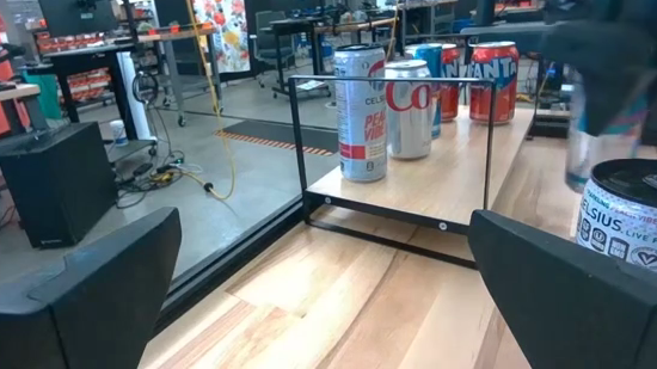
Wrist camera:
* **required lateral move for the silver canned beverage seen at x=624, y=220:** right
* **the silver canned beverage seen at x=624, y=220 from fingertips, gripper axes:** right: 20.4 centimetres, down: 6.7 centimetres and forward: 12.3 centimetres
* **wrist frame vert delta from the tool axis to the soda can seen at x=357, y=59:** up: 1.4 centimetres
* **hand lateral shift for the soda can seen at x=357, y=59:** right: 6.0 centimetres
